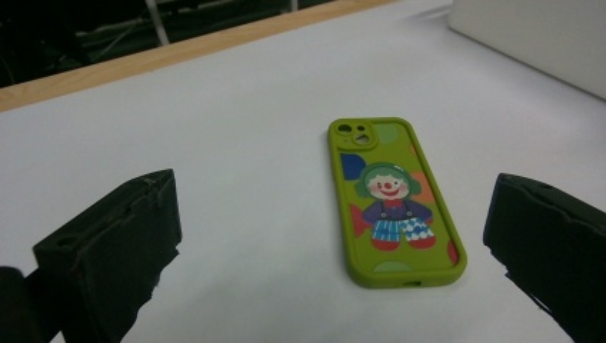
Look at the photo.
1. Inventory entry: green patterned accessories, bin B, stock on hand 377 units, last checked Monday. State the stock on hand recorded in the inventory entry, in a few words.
377 units
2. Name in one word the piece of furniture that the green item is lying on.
Table
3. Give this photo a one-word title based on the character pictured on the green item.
Clown
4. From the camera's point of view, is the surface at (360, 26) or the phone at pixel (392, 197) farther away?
surface at (360, 26)
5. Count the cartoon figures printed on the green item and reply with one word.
One
